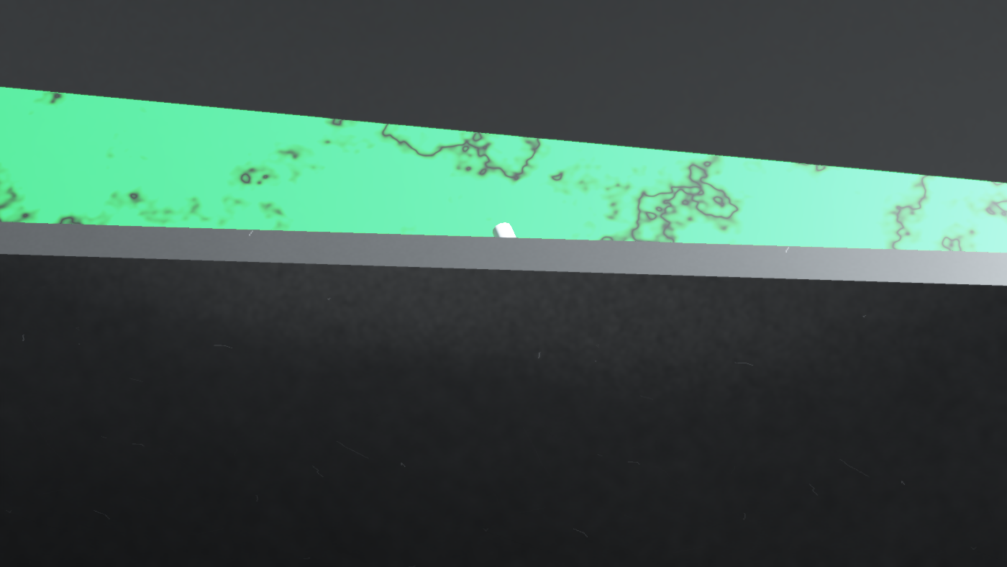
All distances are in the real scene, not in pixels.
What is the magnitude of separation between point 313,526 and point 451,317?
74 millimetres

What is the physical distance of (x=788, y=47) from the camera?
1805 mm

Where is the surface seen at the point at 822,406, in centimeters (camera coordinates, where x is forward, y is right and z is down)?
(52.9, 5.9, 2.3)

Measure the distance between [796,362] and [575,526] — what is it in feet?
0.222

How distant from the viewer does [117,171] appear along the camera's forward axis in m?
0.689

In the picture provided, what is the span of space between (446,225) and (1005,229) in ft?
0.429

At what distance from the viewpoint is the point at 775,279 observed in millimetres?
503

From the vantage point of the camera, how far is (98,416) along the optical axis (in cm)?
54.8

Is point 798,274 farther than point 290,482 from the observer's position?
No

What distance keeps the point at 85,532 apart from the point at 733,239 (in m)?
0.176

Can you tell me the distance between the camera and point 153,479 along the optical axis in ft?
1.844

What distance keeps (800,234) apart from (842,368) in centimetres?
15.0

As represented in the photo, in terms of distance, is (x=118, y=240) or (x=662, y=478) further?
(x=662, y=478)

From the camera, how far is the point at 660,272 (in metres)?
0.504

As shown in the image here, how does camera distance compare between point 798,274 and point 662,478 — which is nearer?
point 798,274

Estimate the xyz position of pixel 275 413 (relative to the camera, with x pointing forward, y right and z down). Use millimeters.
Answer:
(543, -43, 25)

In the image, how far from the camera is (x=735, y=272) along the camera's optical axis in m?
0.504

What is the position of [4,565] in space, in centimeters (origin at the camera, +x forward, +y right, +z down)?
(58.9, -10.3, 5.8)

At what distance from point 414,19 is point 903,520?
51.32 inches

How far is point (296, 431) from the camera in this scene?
0.547 meters

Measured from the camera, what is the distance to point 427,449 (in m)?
0.548
